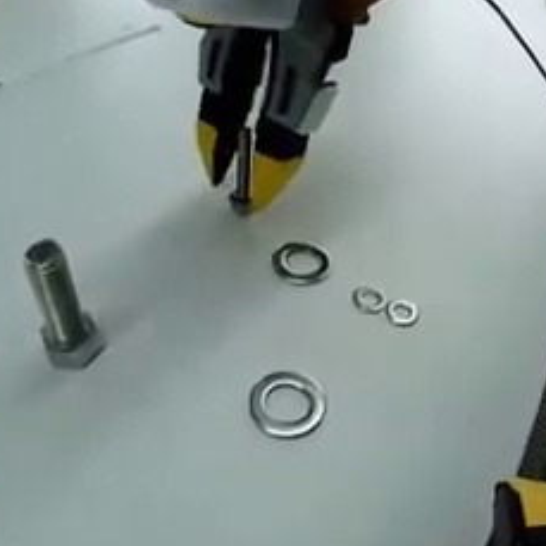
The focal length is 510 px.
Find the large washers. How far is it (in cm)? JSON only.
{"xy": [289, 399], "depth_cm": 23.7}
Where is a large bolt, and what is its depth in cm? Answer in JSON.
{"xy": [65, 299], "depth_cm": 22.5}
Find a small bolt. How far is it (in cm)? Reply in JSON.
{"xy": [244, 182], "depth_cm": 32.8}
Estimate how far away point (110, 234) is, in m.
0.324
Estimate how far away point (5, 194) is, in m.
0.359
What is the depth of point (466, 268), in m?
0.307
